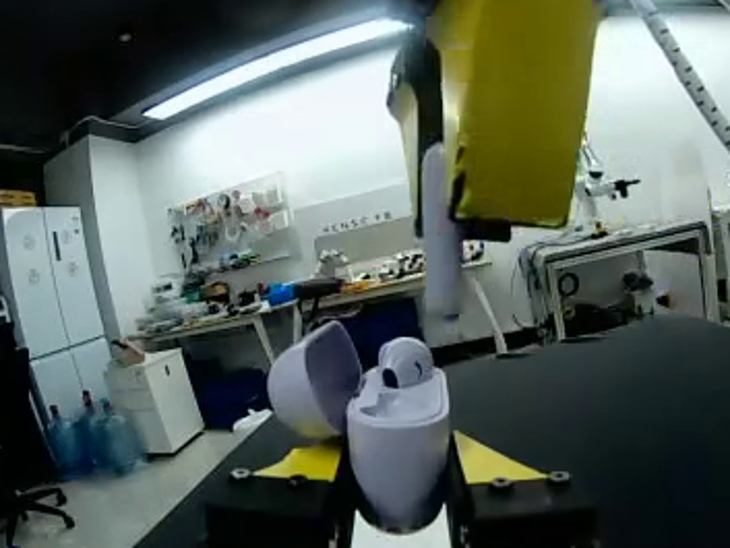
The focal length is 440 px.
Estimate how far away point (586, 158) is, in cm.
247.9
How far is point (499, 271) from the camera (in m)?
3.01
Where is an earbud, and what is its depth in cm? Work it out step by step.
Pixel: (406, 362)
Opposite edges: (379, 362), (433, 362)
Span in pixels = 433 - 379 = 54 px
Physical span: about 1.4 cm
Depth = focal length * physical span / span in pixels = 440 * 1.4 / 54 = 11.4 cm
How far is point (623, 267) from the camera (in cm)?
286.1
